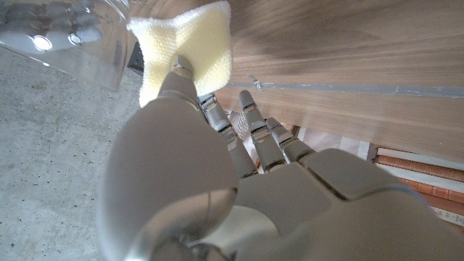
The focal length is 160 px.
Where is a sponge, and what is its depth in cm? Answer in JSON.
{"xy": [192, 35], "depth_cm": 11.6}
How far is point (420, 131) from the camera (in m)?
0.229
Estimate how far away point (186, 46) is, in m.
0.119
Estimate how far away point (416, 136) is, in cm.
24.9
